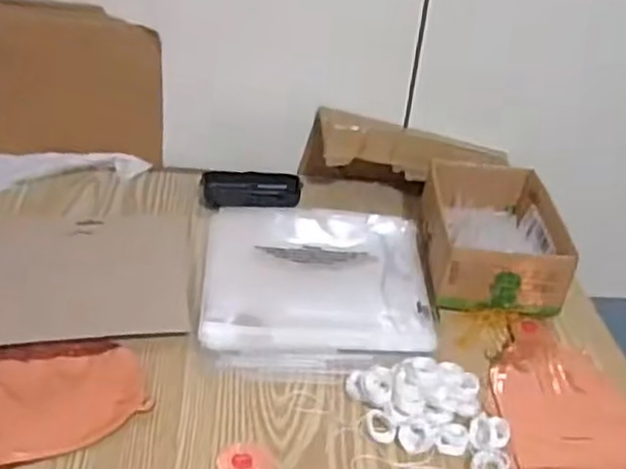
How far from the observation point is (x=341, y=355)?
62.5 centimetres

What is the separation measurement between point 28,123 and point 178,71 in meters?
0.193

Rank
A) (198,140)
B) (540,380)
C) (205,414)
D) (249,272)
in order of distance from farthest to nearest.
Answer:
1. (198,140)
2. (249,272)
3. (540,380)
4. (205,414)

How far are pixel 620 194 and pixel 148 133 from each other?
2.165ft

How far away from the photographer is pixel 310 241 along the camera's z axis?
774mm

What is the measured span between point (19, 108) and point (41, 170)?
0.082m

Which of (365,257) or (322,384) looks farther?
(365,257)

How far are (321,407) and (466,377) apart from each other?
4.76 inches

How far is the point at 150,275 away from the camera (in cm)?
67.7

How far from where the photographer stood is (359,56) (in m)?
0.827

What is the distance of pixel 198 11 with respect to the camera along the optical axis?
781 mm

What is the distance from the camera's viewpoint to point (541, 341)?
2.171 feet

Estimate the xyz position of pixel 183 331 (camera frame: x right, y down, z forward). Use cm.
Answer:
(-11.2, 8.4, 62.8)

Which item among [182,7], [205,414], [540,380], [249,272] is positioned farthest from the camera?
[182,7]

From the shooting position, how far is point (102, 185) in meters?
0.829

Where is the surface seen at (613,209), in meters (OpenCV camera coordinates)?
(0.439, -0.037, 1.024)

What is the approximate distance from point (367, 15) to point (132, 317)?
424mm

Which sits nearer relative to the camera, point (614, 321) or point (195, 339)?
point (195, 339)

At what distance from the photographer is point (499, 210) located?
0.803 meters

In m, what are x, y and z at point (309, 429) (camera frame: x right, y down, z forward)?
(-0.002, 0.150, 0.552)

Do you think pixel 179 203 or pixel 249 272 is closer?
pixel 249 272

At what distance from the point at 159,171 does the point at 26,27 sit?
20.9cm

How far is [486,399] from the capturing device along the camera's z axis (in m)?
0.590
